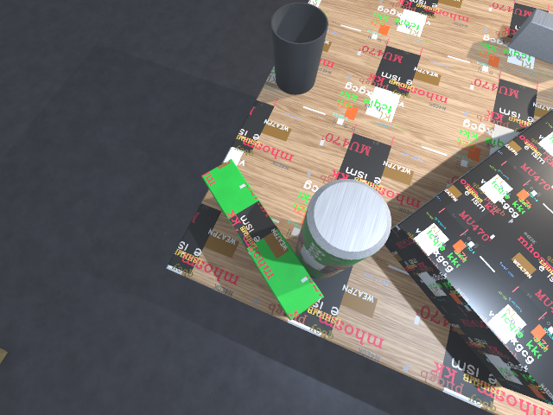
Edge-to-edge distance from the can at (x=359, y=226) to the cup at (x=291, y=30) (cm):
18 centimeters
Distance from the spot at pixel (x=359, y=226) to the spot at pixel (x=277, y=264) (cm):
8 centimeters
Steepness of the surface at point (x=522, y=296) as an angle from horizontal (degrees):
0 deg
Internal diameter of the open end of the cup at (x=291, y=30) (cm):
6 centimeters
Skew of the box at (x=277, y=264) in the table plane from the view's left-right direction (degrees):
57 deg
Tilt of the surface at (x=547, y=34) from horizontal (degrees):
90 deg
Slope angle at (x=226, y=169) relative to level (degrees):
0 deg
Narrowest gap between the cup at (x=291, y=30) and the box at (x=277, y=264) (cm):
14 centimeters
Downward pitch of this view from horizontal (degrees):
71 deg
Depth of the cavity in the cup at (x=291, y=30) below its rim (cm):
7 centimeters
